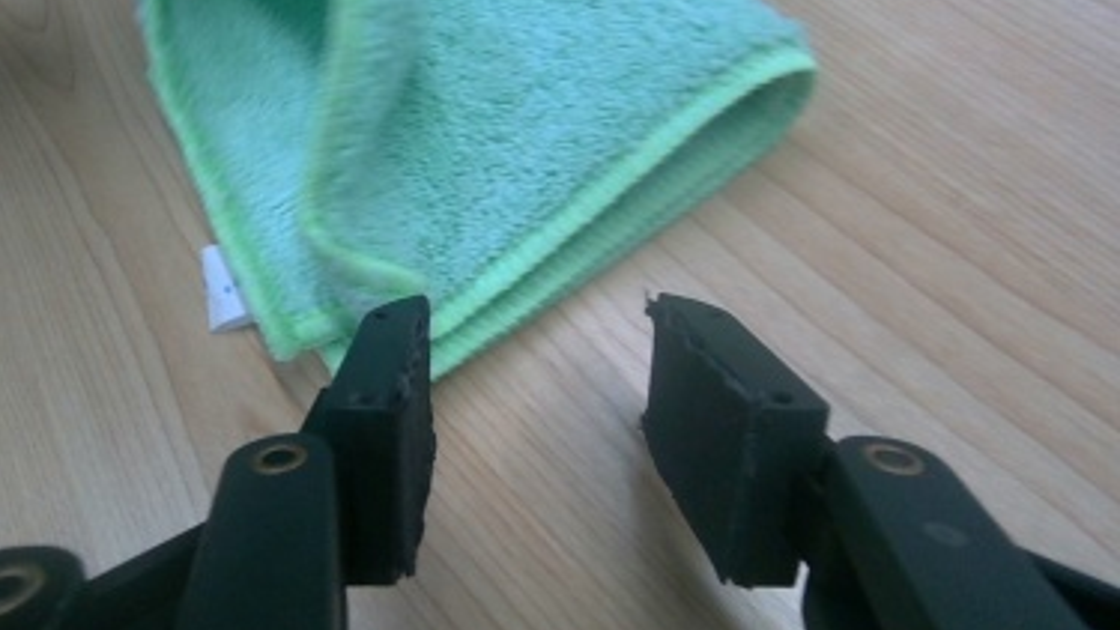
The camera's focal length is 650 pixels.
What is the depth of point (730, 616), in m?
0.106
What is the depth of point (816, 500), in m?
0.069
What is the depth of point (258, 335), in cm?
14.8
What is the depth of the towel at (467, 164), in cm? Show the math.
True size ≈ 12.4 cm
Opposite edges: (189, 164), (748, 164)
Apparent size = 748 - 189 = 559 px
Depth = focal length · true size / apparent size = 650 · 12.4 / 559 = 14.4 cm
